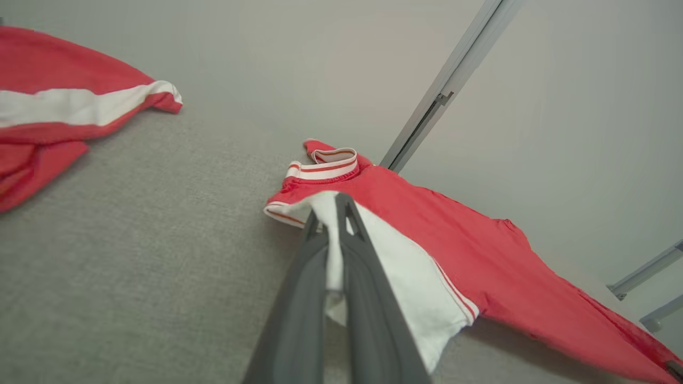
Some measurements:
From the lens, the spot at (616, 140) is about 0.675 metres away.
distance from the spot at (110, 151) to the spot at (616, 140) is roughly 1.047 metres
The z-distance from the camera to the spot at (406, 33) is 0.555 metres.
